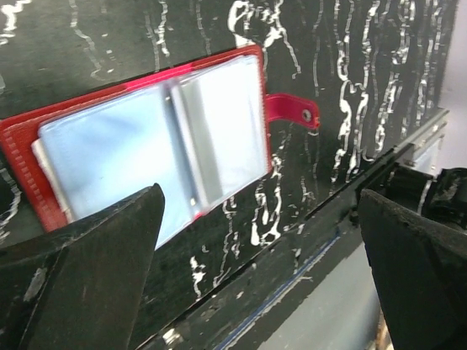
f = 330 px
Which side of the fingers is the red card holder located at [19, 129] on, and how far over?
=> Looks like 0.102m left.
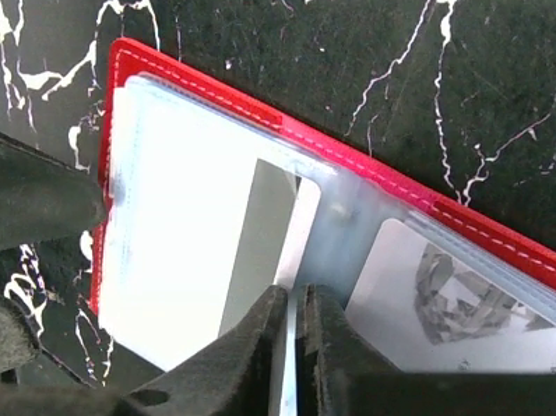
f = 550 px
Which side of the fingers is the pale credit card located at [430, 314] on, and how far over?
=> Looks like 0.033m right.
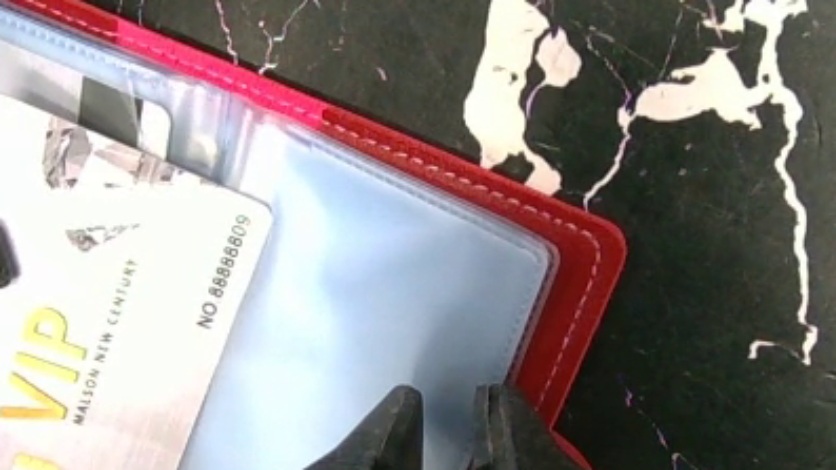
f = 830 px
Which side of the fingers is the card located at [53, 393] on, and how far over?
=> Looks like 0.079m left.
